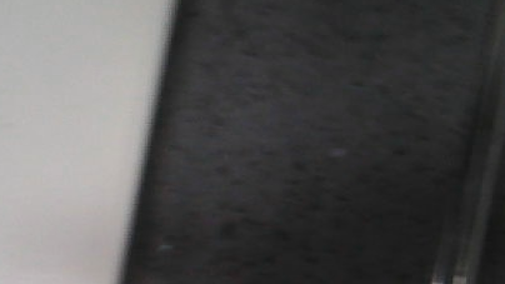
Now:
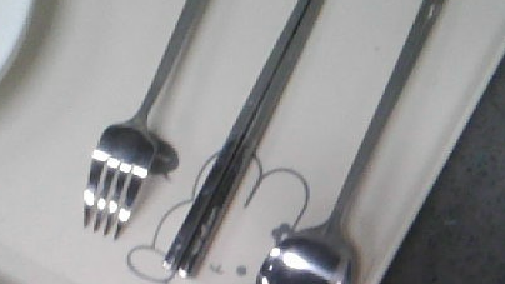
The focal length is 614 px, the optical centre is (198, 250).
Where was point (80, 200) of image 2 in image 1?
out of view
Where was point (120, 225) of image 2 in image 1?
out of view
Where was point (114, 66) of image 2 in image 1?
out of view
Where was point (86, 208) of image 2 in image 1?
out of view
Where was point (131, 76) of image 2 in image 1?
out of view
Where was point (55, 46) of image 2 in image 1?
out of view
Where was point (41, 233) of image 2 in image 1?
out of view
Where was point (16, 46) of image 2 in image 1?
out of view
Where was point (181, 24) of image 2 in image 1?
out of view
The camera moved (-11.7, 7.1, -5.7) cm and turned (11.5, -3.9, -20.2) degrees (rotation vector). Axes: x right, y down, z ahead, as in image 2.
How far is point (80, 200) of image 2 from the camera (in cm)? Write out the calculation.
In image 1: out of view, so can't triangulate
Depth by eye ≈ 27.0 cm
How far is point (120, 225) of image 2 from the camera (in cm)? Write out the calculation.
In image 1: out of view, so can't triangulate
Depth by eye ≈ 26.7 cm
